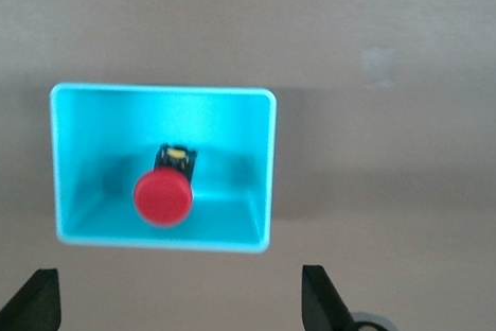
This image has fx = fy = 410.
Is the gripper's aim within 40 mm of the red button at (161,196)? Return a boolean. true
As the image shows it, is the cyan bin at (80,181) left or right of the red button at (161,196)? left
